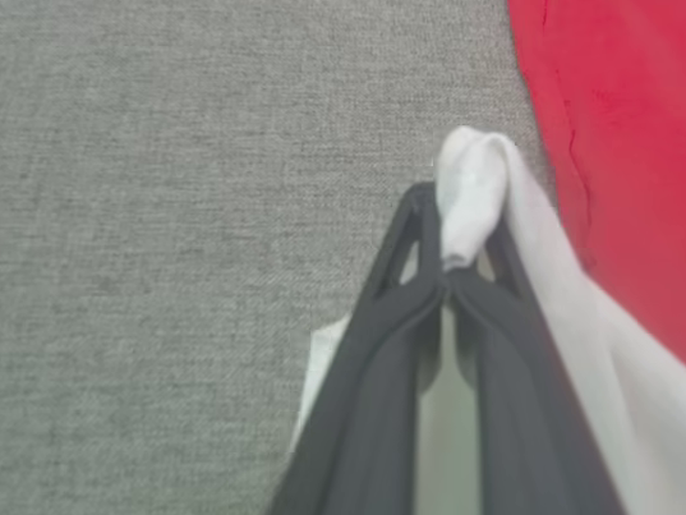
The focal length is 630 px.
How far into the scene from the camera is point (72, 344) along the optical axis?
0.15 meters

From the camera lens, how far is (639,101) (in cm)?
16.9

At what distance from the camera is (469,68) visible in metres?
0.18

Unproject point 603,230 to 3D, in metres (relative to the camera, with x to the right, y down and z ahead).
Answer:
(0.066, -0.006, 0.152)

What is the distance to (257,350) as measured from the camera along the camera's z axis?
148 mm

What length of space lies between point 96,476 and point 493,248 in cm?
9.7

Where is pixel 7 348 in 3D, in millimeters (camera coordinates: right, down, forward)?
(-70, 18, 152)

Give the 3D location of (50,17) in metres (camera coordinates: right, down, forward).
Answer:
(-0.086, -0.072, 0.196)

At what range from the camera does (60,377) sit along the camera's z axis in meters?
0.15

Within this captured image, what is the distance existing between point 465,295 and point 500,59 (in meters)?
0.12

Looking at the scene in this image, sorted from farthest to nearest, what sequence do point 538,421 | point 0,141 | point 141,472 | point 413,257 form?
point 0,141
point 141,472
point 413,257
point 538,421

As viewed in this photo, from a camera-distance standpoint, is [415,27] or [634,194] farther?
[415,27]

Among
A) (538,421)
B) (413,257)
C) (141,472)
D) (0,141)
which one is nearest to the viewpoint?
(538,421)

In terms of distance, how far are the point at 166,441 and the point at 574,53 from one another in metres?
0.15

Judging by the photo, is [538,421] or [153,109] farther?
[153,109]

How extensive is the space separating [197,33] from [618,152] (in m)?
0.13

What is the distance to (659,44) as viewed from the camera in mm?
179

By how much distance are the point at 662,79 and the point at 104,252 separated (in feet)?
0.52

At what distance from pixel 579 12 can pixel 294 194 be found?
111 millimetres

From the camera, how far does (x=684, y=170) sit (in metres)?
0.16

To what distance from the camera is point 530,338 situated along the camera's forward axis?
2.84 inches

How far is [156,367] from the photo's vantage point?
0.15 metres

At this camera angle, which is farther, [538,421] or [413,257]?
[413,257]
